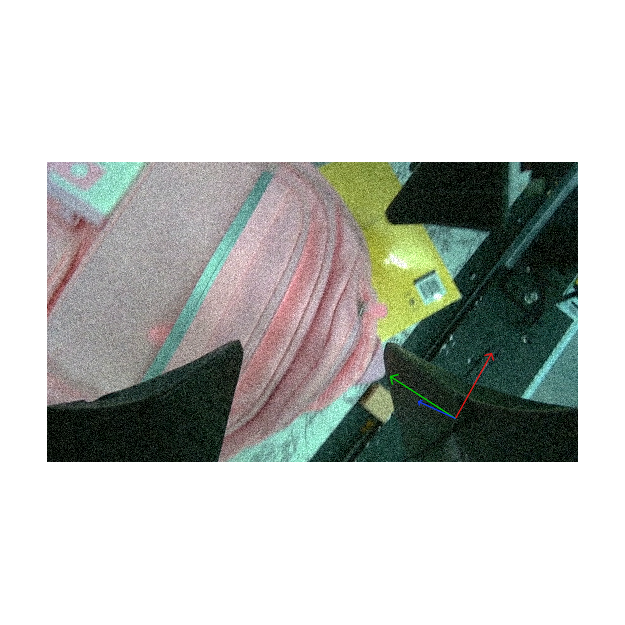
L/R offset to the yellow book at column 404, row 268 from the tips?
10.8 cm right
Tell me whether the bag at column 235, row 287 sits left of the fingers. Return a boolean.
true
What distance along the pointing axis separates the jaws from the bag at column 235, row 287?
about 6.7 cm
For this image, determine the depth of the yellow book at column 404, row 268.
about 31.7 cm
